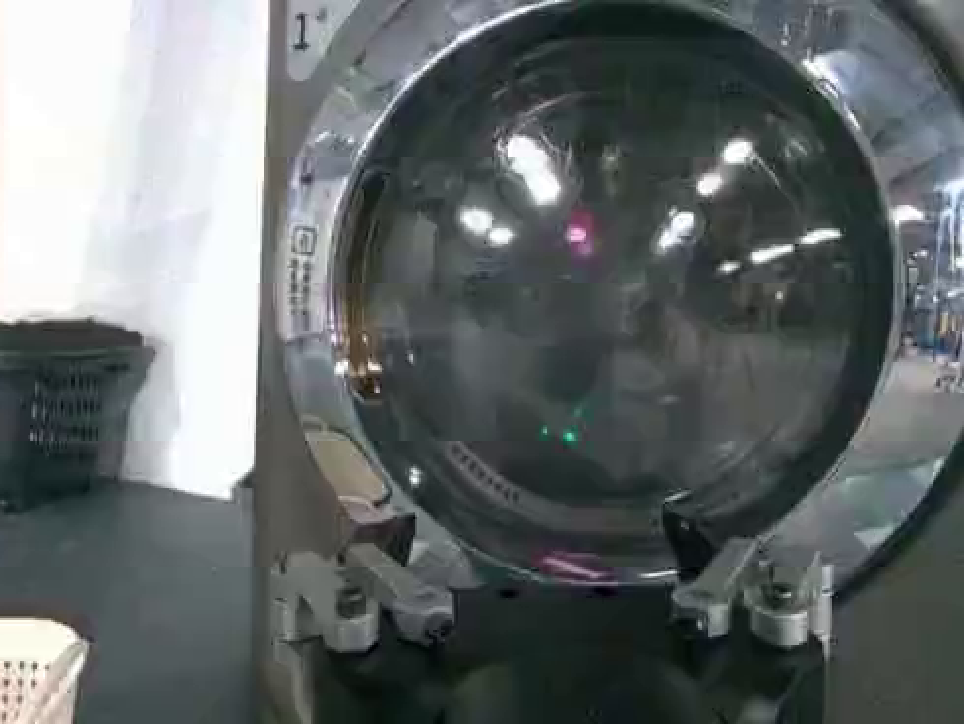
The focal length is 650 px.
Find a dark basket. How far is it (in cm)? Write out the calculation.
Pixel: (14, 406)
Endpoints: (10, 510), (25, 320)
Size in pixels = sqrt((25 - 10)^2 + (510 - 320)^2) = 191 px
True size ≈ 44.2 cm
Depth = focal length * true size / size in pixels = 650 * 44.2 / 191 = 150.4 cm
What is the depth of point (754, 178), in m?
0.509
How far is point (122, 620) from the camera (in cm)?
111.7
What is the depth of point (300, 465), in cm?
62.9
